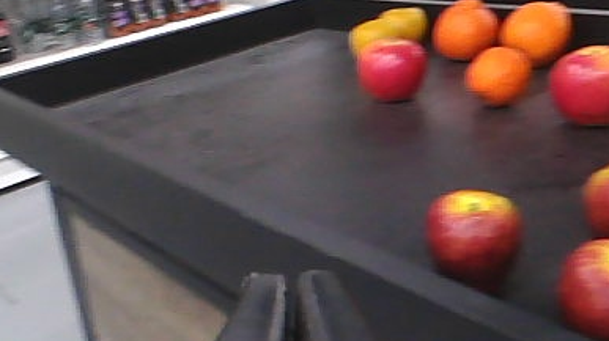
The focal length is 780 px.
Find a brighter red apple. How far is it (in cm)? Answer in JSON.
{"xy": [595, 79], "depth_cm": 88.4}
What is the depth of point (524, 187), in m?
0.796
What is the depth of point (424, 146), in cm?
94.2
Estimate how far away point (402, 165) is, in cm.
89.5
